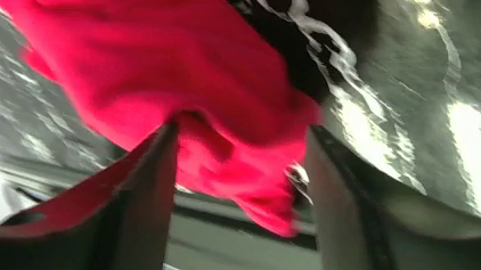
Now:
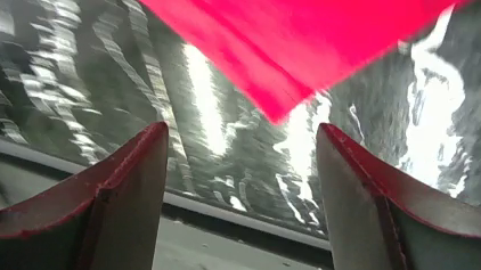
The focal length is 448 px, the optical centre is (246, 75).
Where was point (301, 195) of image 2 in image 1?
[304, 179]
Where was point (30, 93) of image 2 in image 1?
hidden
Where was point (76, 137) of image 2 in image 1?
hidden
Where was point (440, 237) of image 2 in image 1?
on the gripper
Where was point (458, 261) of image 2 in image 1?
on the gripper
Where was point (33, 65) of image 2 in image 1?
hidden
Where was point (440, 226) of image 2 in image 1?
on the gripper
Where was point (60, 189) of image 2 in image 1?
on the gripper
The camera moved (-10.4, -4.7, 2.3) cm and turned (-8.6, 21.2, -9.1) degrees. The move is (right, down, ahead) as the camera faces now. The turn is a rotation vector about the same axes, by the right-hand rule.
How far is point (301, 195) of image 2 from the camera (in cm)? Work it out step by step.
Match in image 1: (304, 179)
Lens distortion: small
With the camera's turn undone = (304, 179) rotated by (8.6, -21.2, 9.1) degrees = (125, 106)
Shift in x = 125 - 301 = -176 px
Pixels from centre = 125 - 246 = -121 px
Depth = (focal length × move right - pixels from centre × move ahead) / shift = (448 × (-10.4) - (-121) × 2.3) / (-176) = (-4659.2 - (-278.3)) / (-176) = -4380.9 / (-176) = 24.9 cm
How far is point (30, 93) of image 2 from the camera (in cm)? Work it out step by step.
Match in image 1: hidden, so can't triangulate
Depth ≈ 29.5 cm
